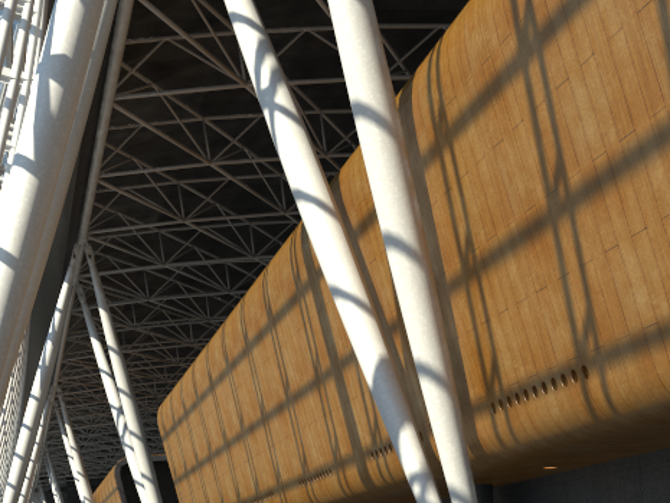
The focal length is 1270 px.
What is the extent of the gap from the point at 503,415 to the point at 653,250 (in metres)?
4.55

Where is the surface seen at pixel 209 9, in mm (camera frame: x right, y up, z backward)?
(-3324, 6285, -34781)

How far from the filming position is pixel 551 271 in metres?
14.1

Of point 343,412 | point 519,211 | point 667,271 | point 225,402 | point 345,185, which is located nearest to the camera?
point 667,271

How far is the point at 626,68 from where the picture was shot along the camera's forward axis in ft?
39.2

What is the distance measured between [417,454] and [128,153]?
29.6 m

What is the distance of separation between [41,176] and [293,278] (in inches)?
352

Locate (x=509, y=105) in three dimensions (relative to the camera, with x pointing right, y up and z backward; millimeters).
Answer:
(1883, 1542, -14255)

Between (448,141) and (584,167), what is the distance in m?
3.22

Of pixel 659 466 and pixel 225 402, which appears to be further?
pixel 225 402

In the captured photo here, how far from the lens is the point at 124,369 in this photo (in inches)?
1868

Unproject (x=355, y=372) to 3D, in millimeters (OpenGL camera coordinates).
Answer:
(344, -2048, -21525)

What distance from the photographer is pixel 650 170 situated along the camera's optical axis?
11.9 metres

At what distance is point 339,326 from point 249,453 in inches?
403

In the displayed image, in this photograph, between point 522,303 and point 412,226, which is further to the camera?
point 412,226

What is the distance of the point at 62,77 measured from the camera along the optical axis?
15638mm

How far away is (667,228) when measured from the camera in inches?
463

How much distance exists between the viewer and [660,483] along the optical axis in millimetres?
15820

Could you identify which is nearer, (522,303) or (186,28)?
(522,303)

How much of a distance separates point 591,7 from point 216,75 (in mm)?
29038

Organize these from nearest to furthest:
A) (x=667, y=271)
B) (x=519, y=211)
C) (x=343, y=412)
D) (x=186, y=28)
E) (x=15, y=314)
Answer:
(x=667, y=271) < (x=519, y=211) < (x=15, y=314) < (x=343, y=412) < (x=186, y=28)

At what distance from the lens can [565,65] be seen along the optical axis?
510 inches

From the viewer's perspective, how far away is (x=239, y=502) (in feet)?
111
